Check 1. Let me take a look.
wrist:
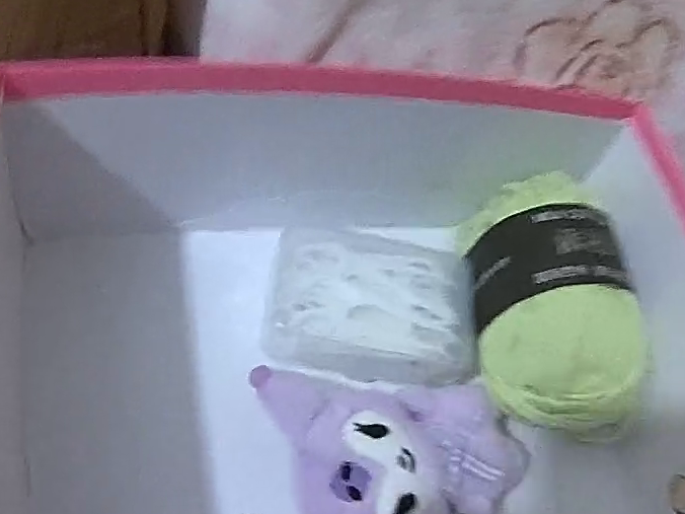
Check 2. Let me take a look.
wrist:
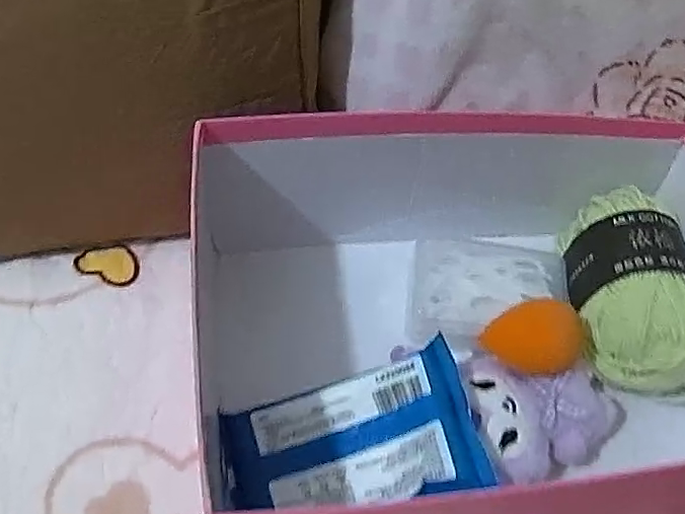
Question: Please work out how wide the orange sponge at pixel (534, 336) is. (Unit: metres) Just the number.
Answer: 0.040

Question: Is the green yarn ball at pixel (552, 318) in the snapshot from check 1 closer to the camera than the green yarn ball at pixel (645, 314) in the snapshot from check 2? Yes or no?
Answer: Yes

